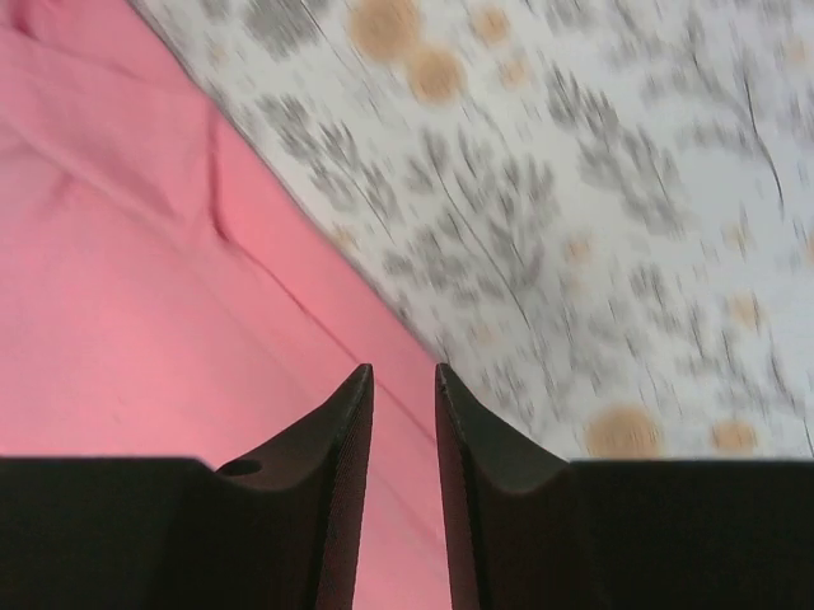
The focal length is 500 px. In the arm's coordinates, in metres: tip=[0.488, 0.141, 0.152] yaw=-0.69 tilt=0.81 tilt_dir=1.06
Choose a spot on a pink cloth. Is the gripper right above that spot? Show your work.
Pink cloth: pixel (182, 317)
Going straight down, the gripper lands at: (451, 325)
Error right in the picture: about -0.170 m
Error up in the picture: about 0.001 m
Picture right, in the arm's axes = (cos(yaw), sin(yaw)) = (cos(-0.69), sin(-0.69)) = (0.771, -0.637)
Picture up, in the arm's axes = (-sin(yaw), cos(yaw)) = (0.637, 0.771)
Move = error right * picture right + error up * picture up = -0.170 * (0.771, -0.637) + 0.001 * (0.637, 0.771) = (-0.130, 0.109) m
Goal = tip + move = (0.488, 0.141) + (-0.130, 0.109) = (0.358, 0.250) m
Length of the move = sqrt((-0.130)^2 + 0.109^2) = 0.170 m
Lined up (within 0.02 m)? 0.170 >= 0.02, so no
